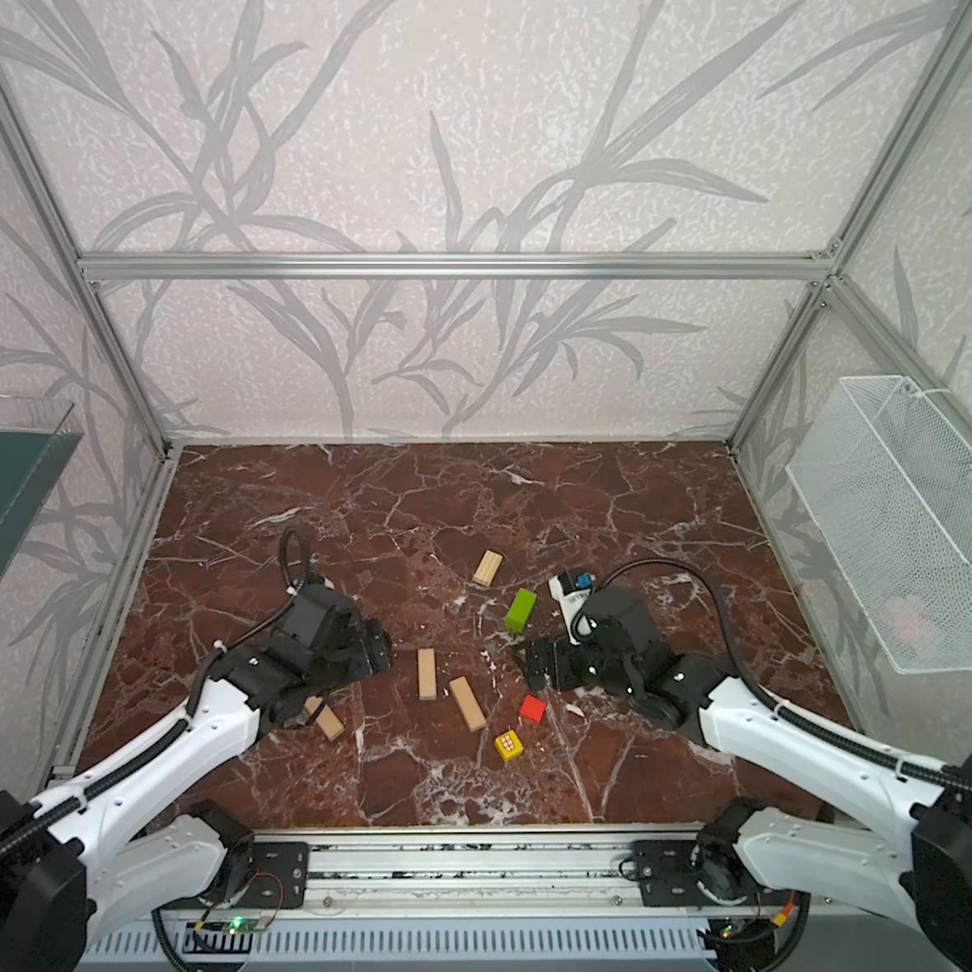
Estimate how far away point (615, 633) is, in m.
0.658
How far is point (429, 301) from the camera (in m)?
1.049
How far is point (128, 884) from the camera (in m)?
0.513
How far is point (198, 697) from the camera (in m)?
0.550
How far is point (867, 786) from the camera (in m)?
0.462
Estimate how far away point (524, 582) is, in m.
1.030
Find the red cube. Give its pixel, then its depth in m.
(533, 708), 0.887 m
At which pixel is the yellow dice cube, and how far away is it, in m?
(509, 745), 0.840 m
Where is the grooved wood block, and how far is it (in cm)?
(491, 560), 104.6 cm
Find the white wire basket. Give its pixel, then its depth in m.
(914, 570), 0.808 m
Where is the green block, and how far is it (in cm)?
(521, 607), 97.8 cm
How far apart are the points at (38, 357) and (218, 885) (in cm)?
76.4
